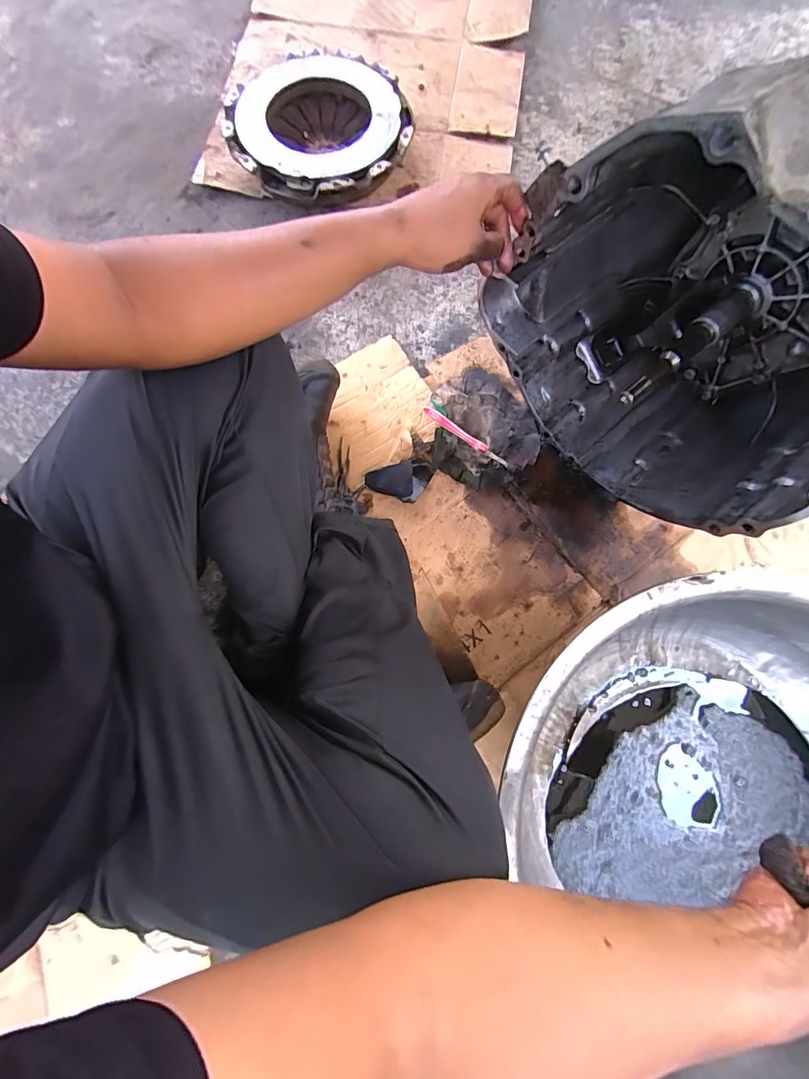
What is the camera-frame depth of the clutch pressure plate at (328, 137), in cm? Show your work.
Opposite edges: (220, 124), (413, 124)
Actual size across the view ≈ 33.5 cm
Size in the image = 413 − 220 = 193 px
Focal length ≈ 420 px
Distance = focal length × actual size ÷ size in the image = 420 × 33.5 ÷ 193 = 72.9 cm
